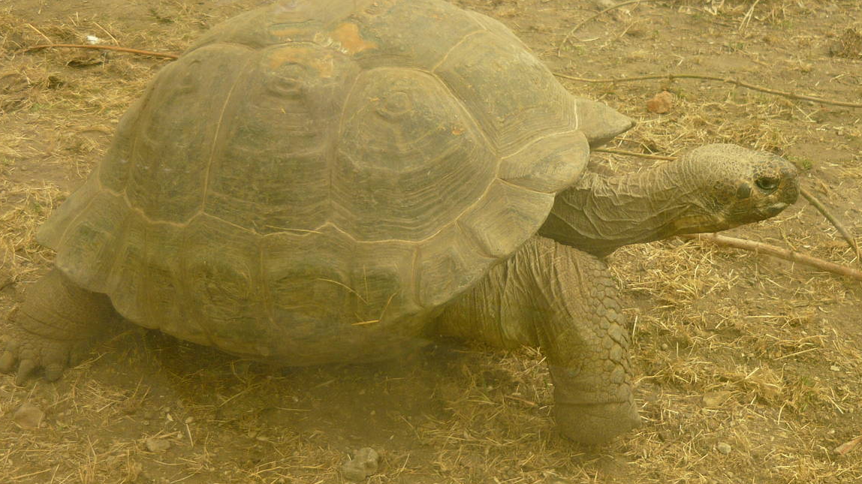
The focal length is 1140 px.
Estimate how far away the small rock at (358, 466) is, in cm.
185.2
